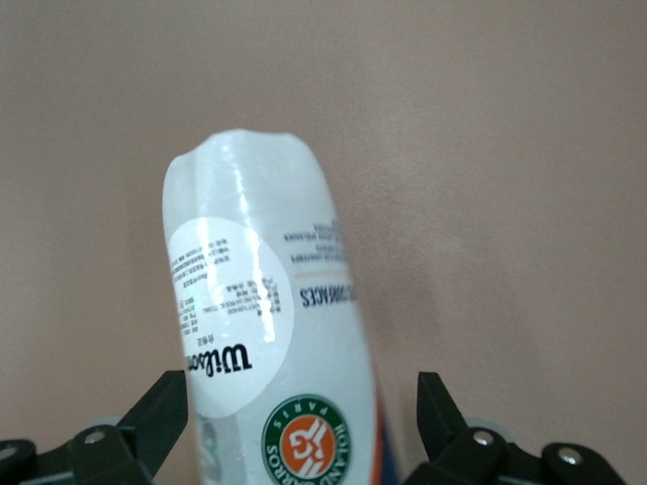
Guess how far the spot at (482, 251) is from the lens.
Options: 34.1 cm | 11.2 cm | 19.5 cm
19.5 cm
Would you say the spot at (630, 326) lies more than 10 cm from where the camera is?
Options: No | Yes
Yes
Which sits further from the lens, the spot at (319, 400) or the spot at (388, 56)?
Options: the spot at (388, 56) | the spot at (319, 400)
the spot at (388, 56)
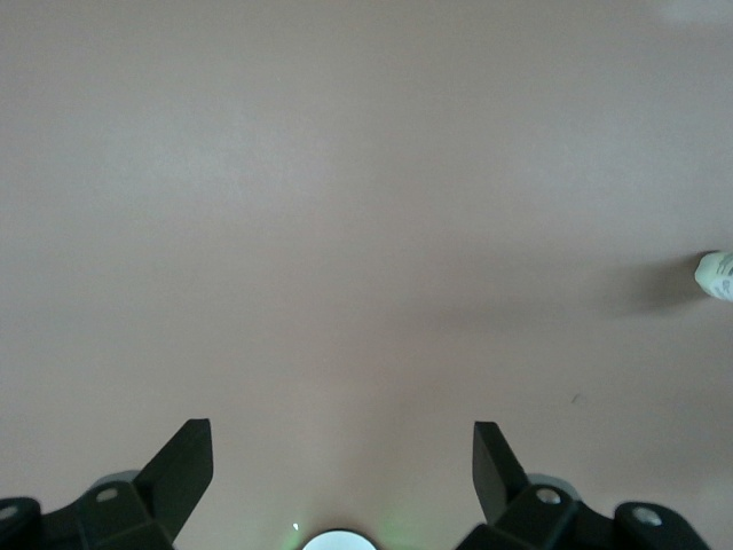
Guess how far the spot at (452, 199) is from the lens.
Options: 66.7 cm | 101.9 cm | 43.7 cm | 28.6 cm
66.7 cm
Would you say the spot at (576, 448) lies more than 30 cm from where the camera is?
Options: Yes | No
Yes
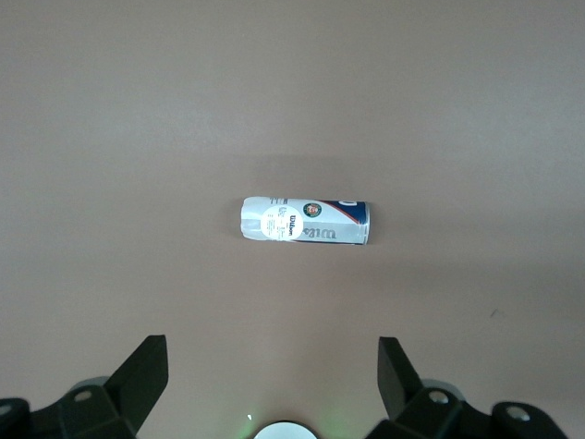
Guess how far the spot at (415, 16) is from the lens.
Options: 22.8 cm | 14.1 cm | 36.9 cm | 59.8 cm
59.8 cm
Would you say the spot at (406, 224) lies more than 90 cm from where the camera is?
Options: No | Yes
No
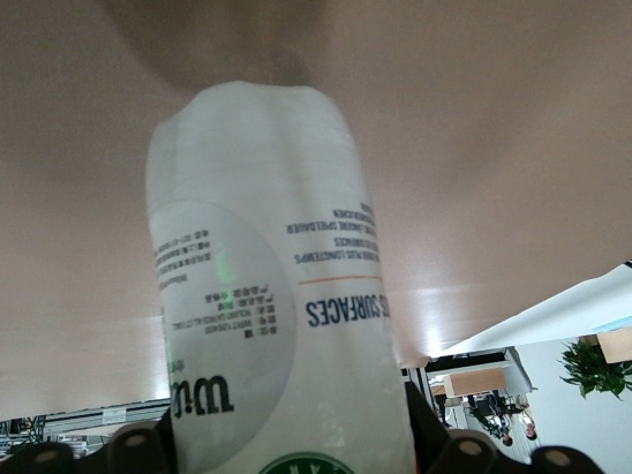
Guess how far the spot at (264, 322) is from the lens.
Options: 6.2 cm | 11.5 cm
11.5 cm
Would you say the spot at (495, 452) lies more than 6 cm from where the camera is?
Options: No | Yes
Yes
